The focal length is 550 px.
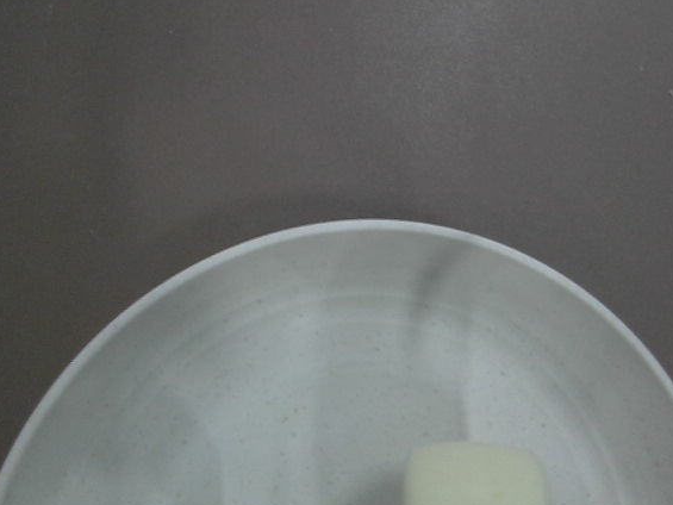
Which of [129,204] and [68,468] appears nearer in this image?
[68,468]

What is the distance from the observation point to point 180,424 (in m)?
0.16

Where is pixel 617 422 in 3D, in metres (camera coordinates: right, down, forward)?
(0.083, 0.050, 0.164)

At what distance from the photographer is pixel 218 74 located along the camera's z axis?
0.585 ft

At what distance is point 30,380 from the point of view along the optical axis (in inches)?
6.23

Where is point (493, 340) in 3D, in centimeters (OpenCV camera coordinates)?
(4.8, 2.7, 17.0)

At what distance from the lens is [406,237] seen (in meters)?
0.15

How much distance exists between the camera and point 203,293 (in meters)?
0.15

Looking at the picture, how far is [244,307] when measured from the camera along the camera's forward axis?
0.16 m

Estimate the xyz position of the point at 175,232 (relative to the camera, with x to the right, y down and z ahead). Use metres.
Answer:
(-0.049, -0.006, 0.170)

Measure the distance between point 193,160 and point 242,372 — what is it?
0.07 metres

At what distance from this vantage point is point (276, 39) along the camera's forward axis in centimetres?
18.3

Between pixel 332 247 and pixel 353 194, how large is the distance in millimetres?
31

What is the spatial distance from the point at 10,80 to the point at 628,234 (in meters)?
0.21

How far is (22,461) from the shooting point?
131mm

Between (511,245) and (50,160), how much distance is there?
0.485 ft

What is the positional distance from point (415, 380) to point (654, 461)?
72 millimetres

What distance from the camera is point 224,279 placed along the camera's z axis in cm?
15.0

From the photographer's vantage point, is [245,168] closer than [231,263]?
No

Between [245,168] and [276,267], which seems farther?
[245,168]

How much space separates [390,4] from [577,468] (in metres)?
0.16
